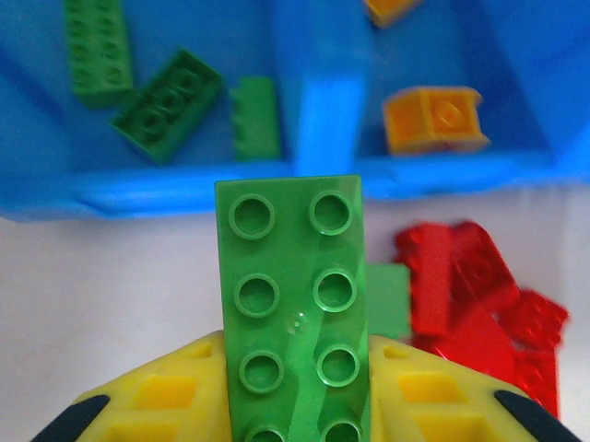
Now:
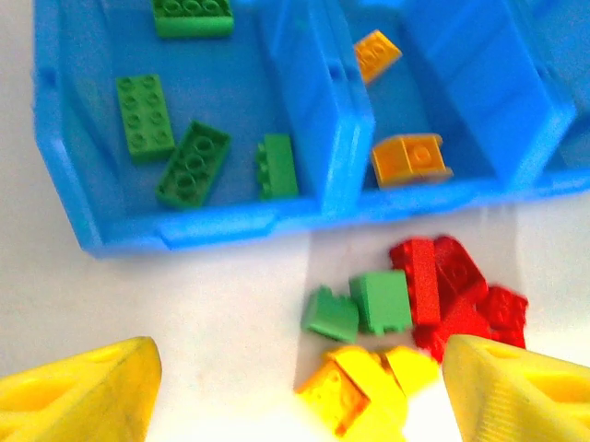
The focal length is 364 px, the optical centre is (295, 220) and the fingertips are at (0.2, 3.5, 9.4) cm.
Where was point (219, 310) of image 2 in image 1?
[173, 292]
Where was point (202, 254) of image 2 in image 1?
[155, 223]
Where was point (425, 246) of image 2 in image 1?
[439, 234]
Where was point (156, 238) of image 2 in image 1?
[77, 203]
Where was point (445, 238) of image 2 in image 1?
[468, 225]
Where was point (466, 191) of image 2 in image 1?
[504, 165]
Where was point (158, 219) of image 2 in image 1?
[82, 179]
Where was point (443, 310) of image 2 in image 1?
[454, 318]
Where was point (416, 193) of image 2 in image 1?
[433, 164]
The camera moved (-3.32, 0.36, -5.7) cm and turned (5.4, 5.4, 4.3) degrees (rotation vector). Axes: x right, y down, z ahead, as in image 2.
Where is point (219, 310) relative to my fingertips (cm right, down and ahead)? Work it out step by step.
Same point in image 1: (173, 292)
Lens distortion: small
Without the rotation = (173, 292) rotated by (-5.4, -5.4, -4.3) degrees = (137, 343)
Shift in x = 137 - 219 = -82 px
Pixels from centre = 137 - 295 = -158 px
Depth = (focal length · move right - pixels from centre · move ahead) / shift = (364 · (-3.32) - (-158) · (-5.7)) / (-82) = (-1208.48 - 900.6) / (-82) = -2109.08 / (-82) = 25.7 cm
Right of the camera = (x - centre x) · depth / focal length = (219 - 295) · 25.7 / 364 = -5.4 cm
Down from the camera = (y - centre y) · depth / focal length = (310 - 220) · 25.7 / 364 = 6.4 cm
Offset = (right, down, depth) - fingertips = (-5.4, 6.4, 25.7) - (0.2, 3.5, 9.4) = (-5.6, 2.9, 16.3) cm
Between the fingers? no
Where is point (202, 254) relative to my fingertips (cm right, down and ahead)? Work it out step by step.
Same point in image 1: (155, 223)
Lens distortion: small
Without the rotation = (155, 223) rotated by (-5.4, -5.4, -4.3) degrees = (115, 271)
Shift in x = 115 - 202 = -87 px
Pixels from centre = 115 - 295 = -180 px
Depth = (focal length · move right - pixels from centre · move ahead) / shift = (364 · (-3.32) - (-180) · (-5.7)) / (-87) = (-1208.48 - 1026) / (-87) = -2234.48 / (-87) = 25.7 cm
Right of the camera = (x - centre x) · depth / focal length = (202 - 295) · 25.7 / 364 = -6.6 cm
Down from the camera = (y - centre y) · depth / focal length = (254 - 220) · 25.7 / 364 = 2.4 cm
Offset = (right, down, depth) - fingertips = (-6.6, 2.4, 25.7) - (0.2, 3.5, 9.4) = (-6.8, -1.1, 16.3) cm
Between the fingers? no
